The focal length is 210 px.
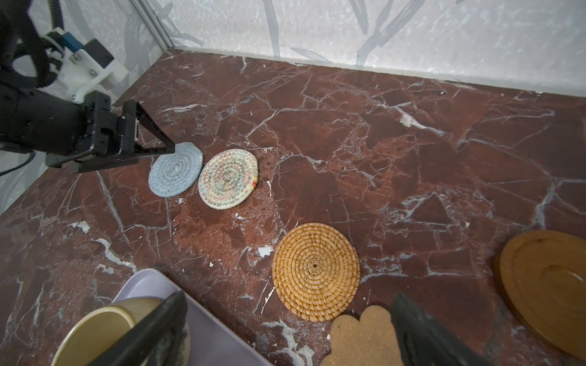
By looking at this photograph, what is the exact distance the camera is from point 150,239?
32.6 centimetres

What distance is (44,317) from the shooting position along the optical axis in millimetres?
301

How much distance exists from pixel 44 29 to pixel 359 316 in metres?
0.784

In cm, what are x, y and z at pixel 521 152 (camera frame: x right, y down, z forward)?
(31.5, -3.9, 27.5)

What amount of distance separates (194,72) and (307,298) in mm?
549

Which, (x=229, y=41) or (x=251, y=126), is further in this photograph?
(x=229, y=41)

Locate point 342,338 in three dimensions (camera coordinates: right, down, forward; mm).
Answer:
(61, 153, 218)

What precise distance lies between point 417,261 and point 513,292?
3.21 inches

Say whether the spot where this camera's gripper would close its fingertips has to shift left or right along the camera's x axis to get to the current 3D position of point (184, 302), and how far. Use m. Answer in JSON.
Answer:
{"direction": "left", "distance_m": 0.044}

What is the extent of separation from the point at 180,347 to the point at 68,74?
303mm

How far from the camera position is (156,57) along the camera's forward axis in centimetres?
65.5

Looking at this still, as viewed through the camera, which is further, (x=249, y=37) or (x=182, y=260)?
(x=249, y=37)

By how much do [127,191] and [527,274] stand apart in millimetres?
570

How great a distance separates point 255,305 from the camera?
0.254 metres

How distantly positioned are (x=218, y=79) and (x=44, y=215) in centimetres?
43.2

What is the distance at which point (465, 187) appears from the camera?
0.880 feet

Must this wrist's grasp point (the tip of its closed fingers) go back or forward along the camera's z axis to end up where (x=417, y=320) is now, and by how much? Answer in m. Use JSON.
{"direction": "back", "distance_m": 0.019}

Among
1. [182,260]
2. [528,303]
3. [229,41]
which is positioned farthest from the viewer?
[229,41]

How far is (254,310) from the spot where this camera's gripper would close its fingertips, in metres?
0.186

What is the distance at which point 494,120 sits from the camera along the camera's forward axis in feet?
0.995

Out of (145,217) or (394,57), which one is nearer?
(145,217)

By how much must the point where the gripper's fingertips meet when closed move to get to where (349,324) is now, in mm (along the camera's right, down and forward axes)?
(71, 91, 127)

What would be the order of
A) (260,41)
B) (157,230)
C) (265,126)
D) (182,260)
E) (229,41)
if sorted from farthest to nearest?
(229,41) → (260,41) → (265,126) → (157,230) → (182,260)

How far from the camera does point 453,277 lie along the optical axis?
227 mm

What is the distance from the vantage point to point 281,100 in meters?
0.415

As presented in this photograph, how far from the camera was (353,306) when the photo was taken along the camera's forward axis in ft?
0.771

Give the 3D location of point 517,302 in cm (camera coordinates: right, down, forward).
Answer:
(22.5, 10.7, 20.0)
